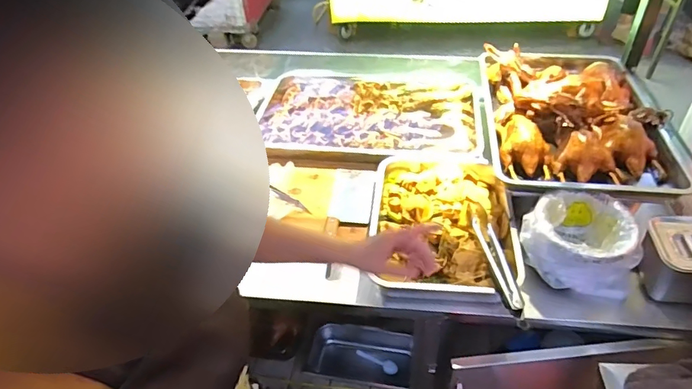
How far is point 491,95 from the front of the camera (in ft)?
3.913

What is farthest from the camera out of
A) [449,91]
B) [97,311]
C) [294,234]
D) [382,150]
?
[449,91]

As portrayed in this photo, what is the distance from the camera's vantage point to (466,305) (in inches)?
33.17

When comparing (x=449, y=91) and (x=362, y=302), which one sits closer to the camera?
(x=362, y=302)

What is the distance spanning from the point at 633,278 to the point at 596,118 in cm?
38.2

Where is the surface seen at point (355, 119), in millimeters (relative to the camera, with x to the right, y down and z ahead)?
(29, -207, 1297)

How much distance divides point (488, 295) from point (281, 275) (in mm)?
410

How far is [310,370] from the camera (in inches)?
51.37

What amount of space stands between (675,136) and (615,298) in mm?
465

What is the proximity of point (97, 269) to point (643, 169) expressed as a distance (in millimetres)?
1010

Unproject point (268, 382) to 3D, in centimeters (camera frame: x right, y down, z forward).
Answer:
(-22.2, 54.4, 133.3)

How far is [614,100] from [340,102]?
0.735 meters

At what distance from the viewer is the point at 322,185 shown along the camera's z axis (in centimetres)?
113.2

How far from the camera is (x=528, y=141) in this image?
0.961 metres

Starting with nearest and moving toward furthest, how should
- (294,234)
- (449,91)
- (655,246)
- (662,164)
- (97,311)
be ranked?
(97,311) < (294,234) < (655,246) < (662,164) < (449,91)

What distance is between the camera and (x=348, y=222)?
1.016 m

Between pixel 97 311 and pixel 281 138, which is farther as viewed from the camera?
pixel 281 138

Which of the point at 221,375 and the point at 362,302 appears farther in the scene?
the point at 362,302

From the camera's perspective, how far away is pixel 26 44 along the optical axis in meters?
0.348

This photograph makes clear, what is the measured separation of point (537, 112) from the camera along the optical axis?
1073mm

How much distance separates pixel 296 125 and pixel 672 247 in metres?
0.931

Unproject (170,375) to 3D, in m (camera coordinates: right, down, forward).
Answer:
(-0.153, 0.159, 0.412)

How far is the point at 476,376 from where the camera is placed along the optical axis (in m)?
1.297
